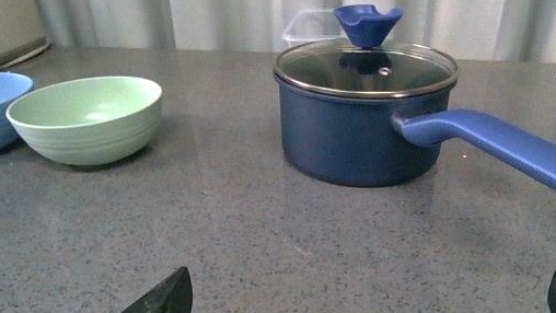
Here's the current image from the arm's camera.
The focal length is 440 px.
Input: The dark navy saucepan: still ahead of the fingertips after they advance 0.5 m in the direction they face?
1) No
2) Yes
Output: 1
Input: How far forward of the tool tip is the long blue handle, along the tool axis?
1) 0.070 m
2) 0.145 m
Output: 2
